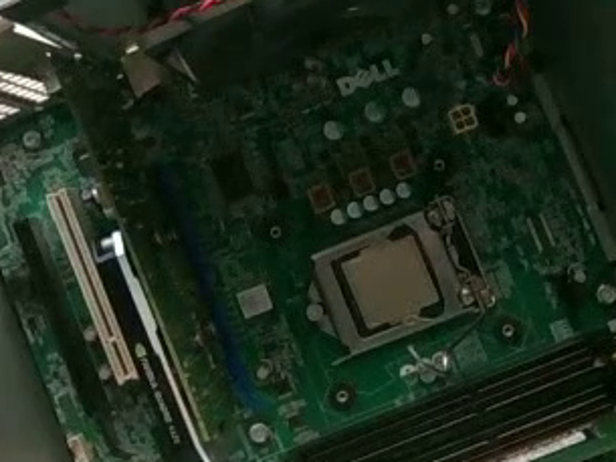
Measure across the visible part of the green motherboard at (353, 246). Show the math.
True size: about 24.4 cm
Endpoints: (37, 364), (569, 166)
Apparent size = sqrt((569 - 37)^2 + (364 - 166)^2) = 568 px
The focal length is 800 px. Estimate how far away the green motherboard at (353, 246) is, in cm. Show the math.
Depth = focal length * true size / apparent size = 800 * 24.4 / 568 = 34.4 cm
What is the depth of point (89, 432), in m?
0.345
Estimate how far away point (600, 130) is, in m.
0.306
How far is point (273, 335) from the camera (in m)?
0.342
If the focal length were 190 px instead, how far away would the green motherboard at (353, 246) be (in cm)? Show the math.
Depth = focal length * true size / apparent size = 190 * 24.4 / 568 = 8.2 cm
